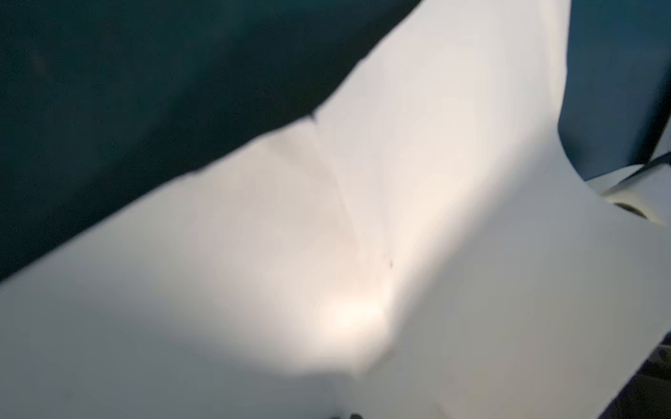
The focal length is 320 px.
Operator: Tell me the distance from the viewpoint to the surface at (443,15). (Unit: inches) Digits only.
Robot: 2.8
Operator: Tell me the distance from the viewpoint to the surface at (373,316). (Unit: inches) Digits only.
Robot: 3.8
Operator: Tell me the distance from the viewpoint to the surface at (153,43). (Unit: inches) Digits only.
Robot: 1.8
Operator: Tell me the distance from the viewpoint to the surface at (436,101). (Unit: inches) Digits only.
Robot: 3.1
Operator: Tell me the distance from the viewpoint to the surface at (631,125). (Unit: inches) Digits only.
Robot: 6.8
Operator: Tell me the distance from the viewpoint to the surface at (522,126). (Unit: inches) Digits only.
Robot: 4.3
